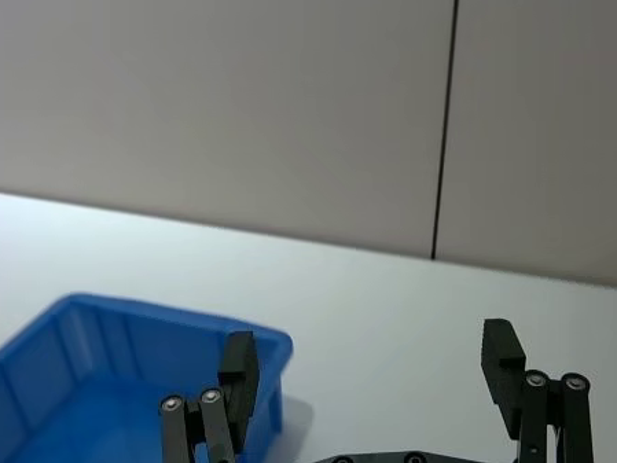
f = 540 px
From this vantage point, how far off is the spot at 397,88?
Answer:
19.3 in
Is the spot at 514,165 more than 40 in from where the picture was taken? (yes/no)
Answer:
No
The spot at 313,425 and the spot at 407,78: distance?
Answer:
11.9 in
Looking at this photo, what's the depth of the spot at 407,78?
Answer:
19.0 in
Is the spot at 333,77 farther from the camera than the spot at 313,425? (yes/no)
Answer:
Yes
